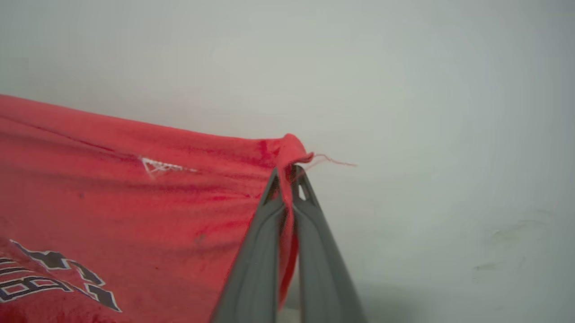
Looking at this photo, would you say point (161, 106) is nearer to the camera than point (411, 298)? yes
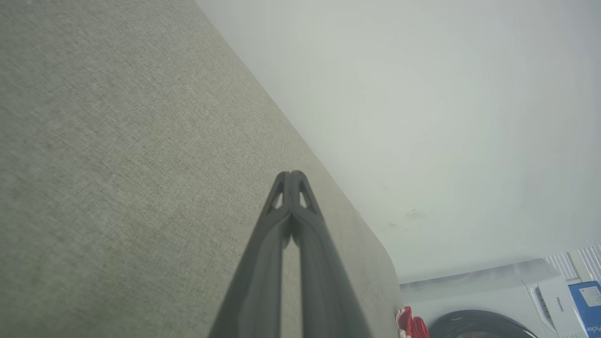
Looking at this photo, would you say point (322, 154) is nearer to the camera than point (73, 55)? no
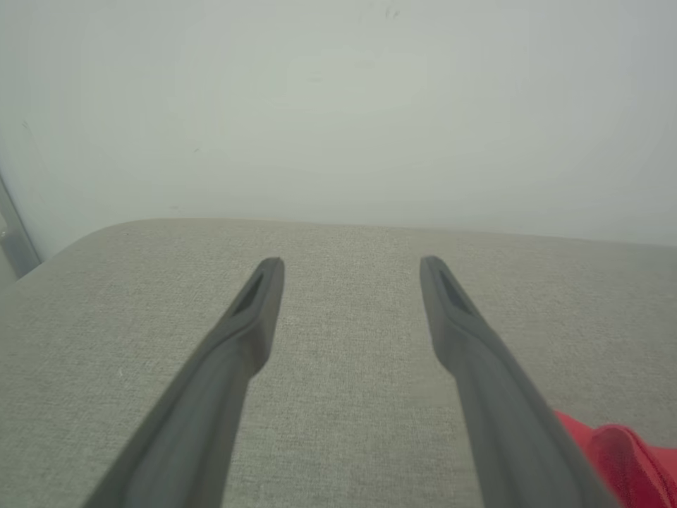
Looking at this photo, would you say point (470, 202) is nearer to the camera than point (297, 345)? no
